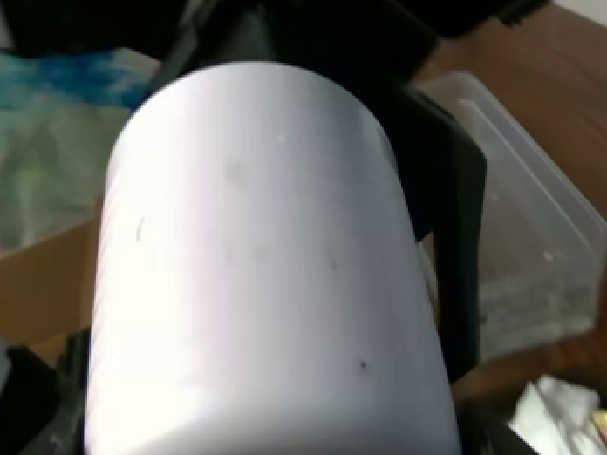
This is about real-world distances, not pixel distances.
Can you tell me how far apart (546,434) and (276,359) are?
36.2cm

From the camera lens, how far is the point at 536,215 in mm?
536

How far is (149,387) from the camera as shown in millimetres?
81

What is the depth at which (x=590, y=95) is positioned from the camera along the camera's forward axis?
0.700 metres

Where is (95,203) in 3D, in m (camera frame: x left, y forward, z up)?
(0.355, 0.952, 0.041)

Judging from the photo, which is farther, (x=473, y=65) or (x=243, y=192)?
(x=473, y=65)

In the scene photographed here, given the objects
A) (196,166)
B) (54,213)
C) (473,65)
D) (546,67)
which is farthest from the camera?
(54,213)

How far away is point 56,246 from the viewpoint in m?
0.952

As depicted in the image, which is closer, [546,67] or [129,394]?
[129,394]

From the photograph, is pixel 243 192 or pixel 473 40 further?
pixel 473 40

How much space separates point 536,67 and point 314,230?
2.577 feet

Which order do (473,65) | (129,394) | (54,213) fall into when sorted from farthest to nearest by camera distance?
(54,213)
(473,65)
(129,394)

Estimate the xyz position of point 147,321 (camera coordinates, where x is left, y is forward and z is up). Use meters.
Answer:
(0.025, 0.088, -0.015)

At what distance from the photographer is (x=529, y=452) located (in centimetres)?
8.0

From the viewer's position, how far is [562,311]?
1.435 ft

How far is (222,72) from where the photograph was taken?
0.387 feet

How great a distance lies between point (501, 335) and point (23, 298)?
731mm

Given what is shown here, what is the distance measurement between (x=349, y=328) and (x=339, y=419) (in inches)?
0.57

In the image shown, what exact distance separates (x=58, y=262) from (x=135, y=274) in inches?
35.51

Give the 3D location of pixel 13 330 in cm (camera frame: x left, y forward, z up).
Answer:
(43.2, 81.8, -15.3)

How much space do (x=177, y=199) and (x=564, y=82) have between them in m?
0.750

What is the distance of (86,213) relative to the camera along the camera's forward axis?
973mm

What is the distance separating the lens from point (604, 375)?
0.429m
